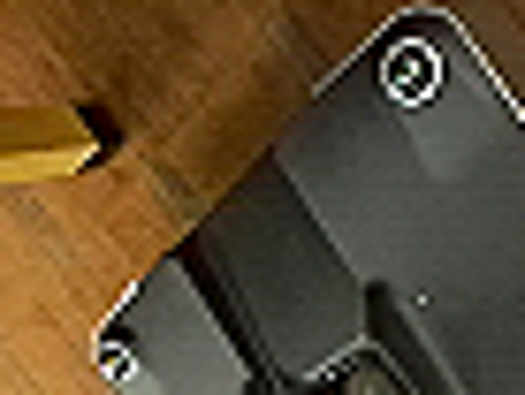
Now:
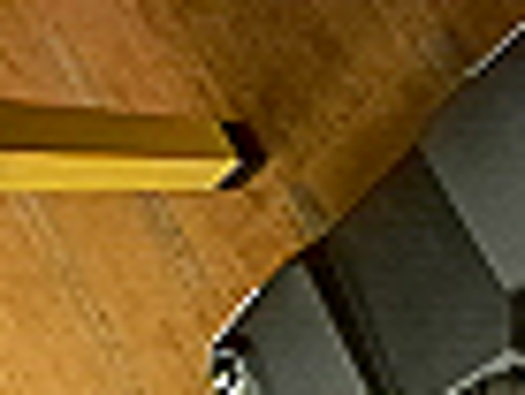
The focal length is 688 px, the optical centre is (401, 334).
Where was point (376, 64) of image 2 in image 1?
[226, 46]
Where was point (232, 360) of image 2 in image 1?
[118, 351]
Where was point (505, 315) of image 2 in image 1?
[360, 305]
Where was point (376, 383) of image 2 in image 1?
[255, 362]
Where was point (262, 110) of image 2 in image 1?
[115, 88]
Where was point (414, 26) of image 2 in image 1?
[260, 10]
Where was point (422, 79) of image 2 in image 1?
[271, 64]
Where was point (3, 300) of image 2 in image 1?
out of view
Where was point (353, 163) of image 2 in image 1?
[213, 144]
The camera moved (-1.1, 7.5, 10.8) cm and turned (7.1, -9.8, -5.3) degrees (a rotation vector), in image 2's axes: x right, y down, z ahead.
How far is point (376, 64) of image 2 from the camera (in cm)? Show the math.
Match in image 1: (226, 46)
Lens distortion: small
Corrected for the turn = (226, 46) rotated by (-7.1, 9.8, 5.3) degrees = (373, 139)
Disparity in y = 139 - 64 = 75 px
Pixels from centre = 139 - 334 = -195 px
Depth = (focal length * move down - pixels from centre * move ahead) / disparity = (688 * 7.5 - (-195) * 10.8) / 75 = (5160 - (-2106)) / 75 = 7266 / 75 = 96.9 cm
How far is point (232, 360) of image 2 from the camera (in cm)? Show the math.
Match in image 1: (118, 351)
Lens distortion: small
Corrected for the turn = (118, 351) rotated by (-7.1, 9.8, 5.3) degrees = (242, 414)
Disparity in y = 414 - 360 = 54 px
Pixels from centre = 414 - 334 = 80 px
Depth = (focal length * move down - pixels from centre * move ahead) / disparity = (688 * 7.5 - 80 * 10.8) / 54 = (5160 - 864) / 54 = 4296 / 54 = 79.6 cm
